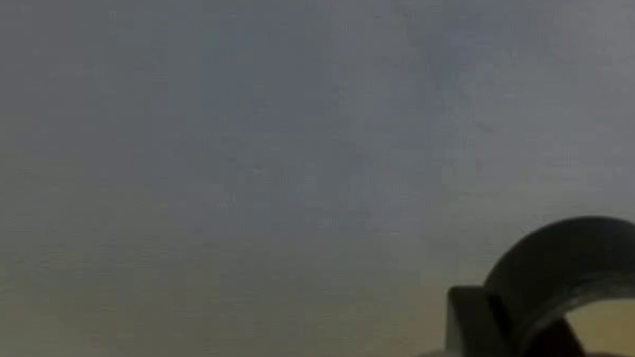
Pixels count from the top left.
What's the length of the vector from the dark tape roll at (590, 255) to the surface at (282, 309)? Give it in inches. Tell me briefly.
6.5 in
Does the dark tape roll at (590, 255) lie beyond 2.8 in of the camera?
Yes.
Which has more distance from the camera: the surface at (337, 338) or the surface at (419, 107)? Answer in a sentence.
The surface at (337, 338) is further away.
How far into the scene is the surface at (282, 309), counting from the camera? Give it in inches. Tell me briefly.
12.1 in from the camera.
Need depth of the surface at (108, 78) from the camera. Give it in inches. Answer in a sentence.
I'd say 11.0 in.
